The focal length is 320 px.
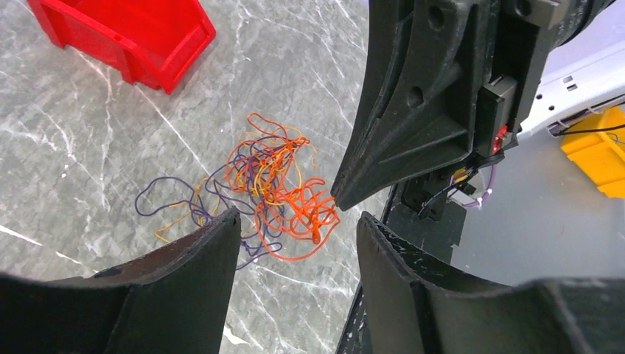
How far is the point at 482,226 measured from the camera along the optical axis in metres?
0.51

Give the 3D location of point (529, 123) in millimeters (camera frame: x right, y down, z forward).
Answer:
(250, -64, 362)

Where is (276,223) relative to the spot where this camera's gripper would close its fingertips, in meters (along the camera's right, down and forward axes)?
(-0.038, 0.038, 0.253)

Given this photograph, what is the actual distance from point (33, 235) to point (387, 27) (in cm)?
37.7

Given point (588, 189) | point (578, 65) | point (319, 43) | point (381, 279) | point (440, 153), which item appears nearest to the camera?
point (381, 279)

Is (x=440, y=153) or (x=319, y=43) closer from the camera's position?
(x=440, y=153)

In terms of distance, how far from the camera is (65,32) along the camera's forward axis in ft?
1.20

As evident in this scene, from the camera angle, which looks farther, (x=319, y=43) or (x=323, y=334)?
(x=319, y=43)

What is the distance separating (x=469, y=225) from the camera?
499 millimetres

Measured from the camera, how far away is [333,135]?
18.81 inches

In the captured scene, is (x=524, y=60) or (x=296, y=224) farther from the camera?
(x=296, y=224)

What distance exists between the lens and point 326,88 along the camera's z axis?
505 millimetres

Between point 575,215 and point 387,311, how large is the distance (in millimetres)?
702

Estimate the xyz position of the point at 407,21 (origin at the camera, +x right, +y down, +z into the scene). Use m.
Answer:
(0.038, -0.063, 0.127)

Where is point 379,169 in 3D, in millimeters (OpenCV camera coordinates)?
(36, -5, 172)

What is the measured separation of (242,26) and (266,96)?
0.13 metres

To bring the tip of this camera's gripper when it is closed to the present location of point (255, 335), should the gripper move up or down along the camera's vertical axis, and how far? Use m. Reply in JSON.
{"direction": "down", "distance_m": 0.155}

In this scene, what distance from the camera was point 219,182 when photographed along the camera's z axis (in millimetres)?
395

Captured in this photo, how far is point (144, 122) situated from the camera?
38.9cm

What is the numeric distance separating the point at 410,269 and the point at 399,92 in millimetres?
87

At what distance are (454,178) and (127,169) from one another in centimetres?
45.3

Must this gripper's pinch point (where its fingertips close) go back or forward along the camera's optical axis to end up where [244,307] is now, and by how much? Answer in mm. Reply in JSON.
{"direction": "forward", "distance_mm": 206}

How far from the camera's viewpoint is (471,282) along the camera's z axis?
0.233 feet

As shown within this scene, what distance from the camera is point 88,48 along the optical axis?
382 mm

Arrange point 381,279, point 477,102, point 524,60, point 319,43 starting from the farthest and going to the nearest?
1. point 319,43
2. point 477,102
3. point 524,60
4. point 381,279

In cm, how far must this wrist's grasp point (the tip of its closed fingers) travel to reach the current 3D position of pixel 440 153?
9.0

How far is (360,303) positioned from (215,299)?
13.00 inches
